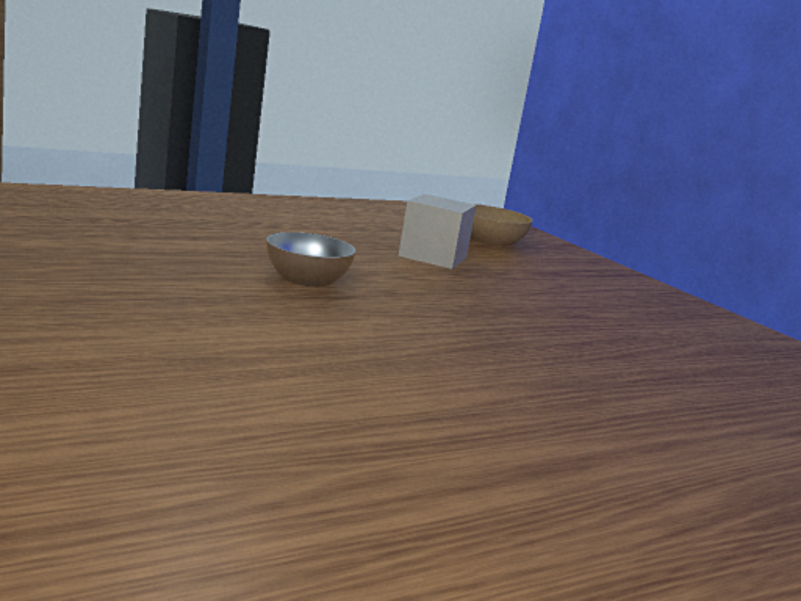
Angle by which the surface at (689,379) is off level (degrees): 0
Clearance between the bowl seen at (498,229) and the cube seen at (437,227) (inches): 2.9
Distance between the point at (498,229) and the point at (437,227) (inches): 5.7
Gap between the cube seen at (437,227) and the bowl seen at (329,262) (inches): 4.8
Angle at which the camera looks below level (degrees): 17
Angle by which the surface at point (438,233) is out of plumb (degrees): 0
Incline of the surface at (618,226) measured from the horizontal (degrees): 90
